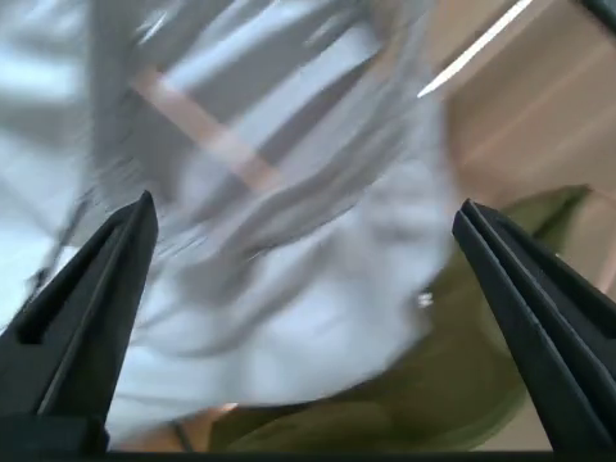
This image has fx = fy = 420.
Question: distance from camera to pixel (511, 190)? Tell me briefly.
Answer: 25.2 inches.

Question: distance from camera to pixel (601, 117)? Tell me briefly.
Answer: 21.5 inches.

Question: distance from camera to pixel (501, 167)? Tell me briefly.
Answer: 25.1 inches.

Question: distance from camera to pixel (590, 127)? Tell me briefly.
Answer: 21.9 inches.

